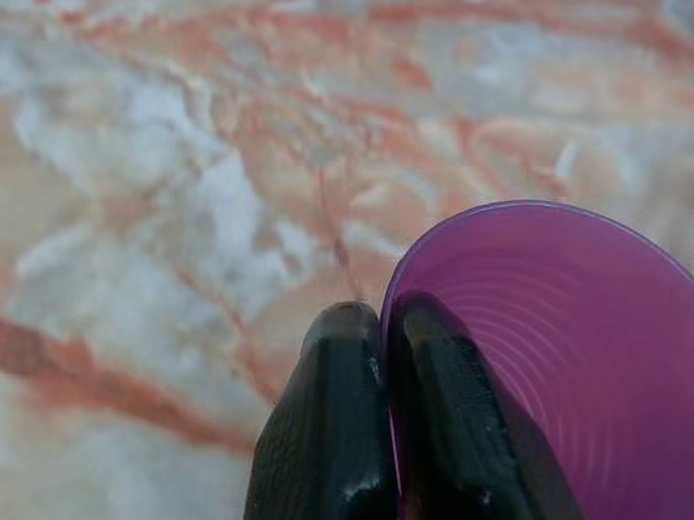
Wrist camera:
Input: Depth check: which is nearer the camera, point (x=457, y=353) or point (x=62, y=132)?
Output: point (x=457, y=353)
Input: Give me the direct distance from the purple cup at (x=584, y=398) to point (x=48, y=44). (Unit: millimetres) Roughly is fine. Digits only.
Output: 270
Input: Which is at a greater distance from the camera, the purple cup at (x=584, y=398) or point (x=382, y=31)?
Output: point (x=382, y=31)
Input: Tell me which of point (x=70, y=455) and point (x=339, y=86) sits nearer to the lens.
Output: point (x=70, y=455)
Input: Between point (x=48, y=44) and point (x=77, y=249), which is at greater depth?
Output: point (x=48, y=44)
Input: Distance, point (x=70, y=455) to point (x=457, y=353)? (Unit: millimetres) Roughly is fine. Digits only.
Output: 129
